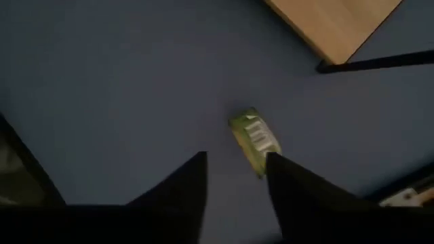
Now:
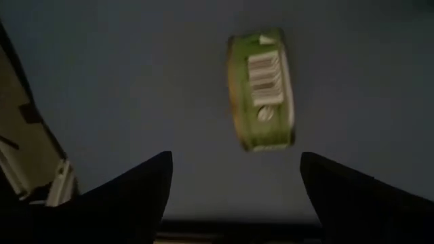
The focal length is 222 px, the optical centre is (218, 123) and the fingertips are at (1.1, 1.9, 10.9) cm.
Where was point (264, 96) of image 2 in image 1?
[262, 144]
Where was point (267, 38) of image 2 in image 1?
[250, 115]
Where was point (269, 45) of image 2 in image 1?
[254, 118]
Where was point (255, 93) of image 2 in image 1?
[256, 144]
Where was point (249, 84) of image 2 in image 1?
[251, 141]
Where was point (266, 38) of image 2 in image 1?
[250, 115]
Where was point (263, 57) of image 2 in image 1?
[253, 126]
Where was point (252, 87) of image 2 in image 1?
[253, 142]
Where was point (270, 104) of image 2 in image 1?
[266, 147]
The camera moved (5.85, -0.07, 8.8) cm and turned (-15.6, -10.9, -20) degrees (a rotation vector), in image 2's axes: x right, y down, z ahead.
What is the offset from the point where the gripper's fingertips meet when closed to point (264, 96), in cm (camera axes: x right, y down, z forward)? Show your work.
Match in image 1: (262, 144)
Lens distortion: small
With the camera's turn undone = (262, 144) rotated by (15.6, 10.9, 20) degrees = (308, 106)
Shift in x = 308 − 264 = 44 px
Pixels from centre = 308 − 218 = 90 px
Depth = (focal length × move right − pixels from centre × move ahead) / shift = (222 × 5.85 − 90 × 8.8) / 44 = (1298.7 − 792) / 44 = 506.7 / 44 = 11.5 cm
Right of the camera = (x − centre x) × depth / focal length = (264 − 218) × 11.5 / 222 = 2.4 cm
Down from the camera = (y − centre y) × depth / focal length = (96 − 123) × 11.5 / 222 = -1.4 cm
From the fingertips = (right, down, depth) − fingertips = (2.4, -1.4, 11.5) − (1.1, 1.9, 10.9) = (1.3, -3.3, 0.6) cm
Between the fingers? no
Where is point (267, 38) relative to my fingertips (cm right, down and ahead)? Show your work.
Match in image 1: (250, 115)
Lens distortion: small
With the camera's turn undone = (250, 115) rotated by (15.6, 10.9, 20) degrees = (309, 72)
Shift in x = 309 − 267 = 42 px
Pixels from centre = 309 − 218 = 91 px
Depth = (focal length × move right − pixels from centre × move ahead) / shift = (222 × 5.85 − 91 × 8.8) / 42 = (1298.7 − 800.8) / 42 = 497.9 / 42 = 11.9 cm
Right of the camera = (x − centre x) × depth / focal length = (267 − 218) × 11.9 / 222 = 2.6 cm
Down from the camera = (y − centre y) × depth / focal length = (38 − 123) × 11.9 / 222 = -4.6 cm
From the fingertips = (right, down, depth) − fingertips = (2.6, -4.6, 11.9) − (1.1, 1.9, 10.9) = (1.5, -6.5, 1.0) cm
Between the fingers? no
